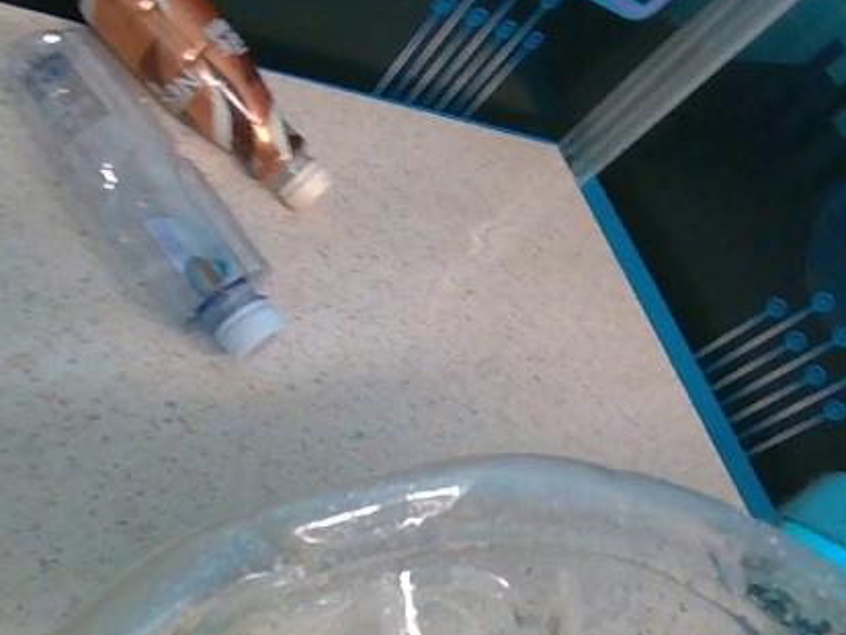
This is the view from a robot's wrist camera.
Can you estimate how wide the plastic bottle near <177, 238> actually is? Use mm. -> 52mm.
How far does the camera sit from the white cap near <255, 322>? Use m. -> 0.392m.
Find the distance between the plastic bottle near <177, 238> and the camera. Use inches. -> 15.1in.
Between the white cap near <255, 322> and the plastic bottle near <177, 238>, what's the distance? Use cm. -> 5.4cm.
